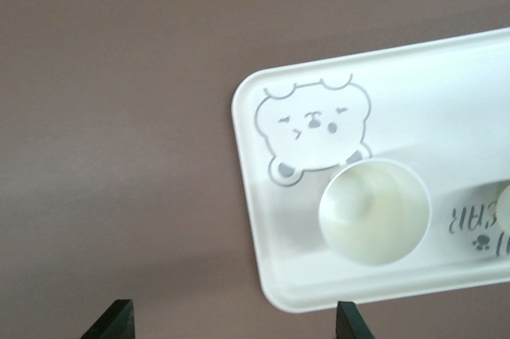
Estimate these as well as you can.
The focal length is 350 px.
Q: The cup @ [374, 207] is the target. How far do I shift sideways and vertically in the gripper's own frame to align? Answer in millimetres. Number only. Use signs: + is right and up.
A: [119, 32]
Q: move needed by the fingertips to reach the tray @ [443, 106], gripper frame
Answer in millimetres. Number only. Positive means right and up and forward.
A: [176, 124, 151]
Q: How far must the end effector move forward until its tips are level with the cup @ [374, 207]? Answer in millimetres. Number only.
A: 155
